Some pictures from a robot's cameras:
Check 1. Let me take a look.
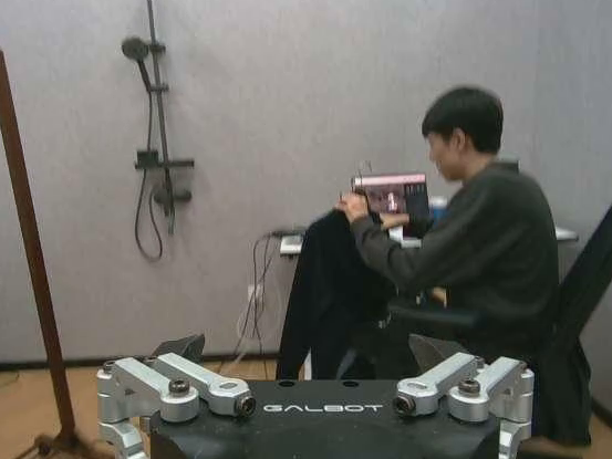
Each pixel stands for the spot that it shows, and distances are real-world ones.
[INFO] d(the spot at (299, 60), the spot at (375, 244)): 1.26 meters.
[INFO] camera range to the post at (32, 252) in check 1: 1.39 meters.
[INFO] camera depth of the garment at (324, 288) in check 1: 1.28 meters.
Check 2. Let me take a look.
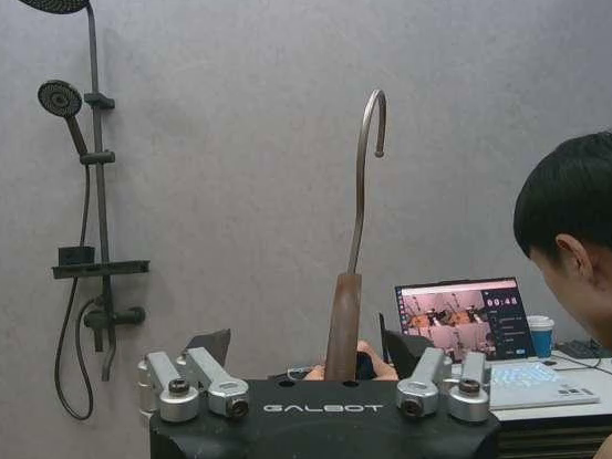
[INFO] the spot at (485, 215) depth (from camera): 1.41 meters.
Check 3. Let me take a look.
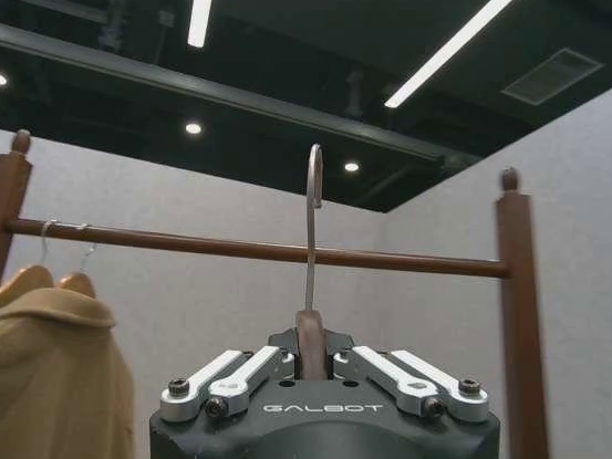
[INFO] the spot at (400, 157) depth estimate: 4.82 meters.
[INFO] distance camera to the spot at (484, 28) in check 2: 1.44 meters.
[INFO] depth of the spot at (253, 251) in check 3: 0.60 meters.
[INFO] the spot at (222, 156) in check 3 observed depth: 4.25 meters.
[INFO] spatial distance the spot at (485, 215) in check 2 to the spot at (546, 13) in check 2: 0.68 meters.
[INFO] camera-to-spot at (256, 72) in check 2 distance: 1.43 meters.
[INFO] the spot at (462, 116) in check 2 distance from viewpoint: 1.42 meters.
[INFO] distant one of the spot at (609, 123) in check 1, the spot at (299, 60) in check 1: The spot at (299, 60) in check 1.
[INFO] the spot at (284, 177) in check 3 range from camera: 4.69 meters.
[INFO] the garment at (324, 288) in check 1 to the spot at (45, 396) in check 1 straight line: 1.72 meters.
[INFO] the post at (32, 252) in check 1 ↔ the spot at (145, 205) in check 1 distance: 0.82 meters.
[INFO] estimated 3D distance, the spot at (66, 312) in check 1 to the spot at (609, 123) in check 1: 2.64 meters.
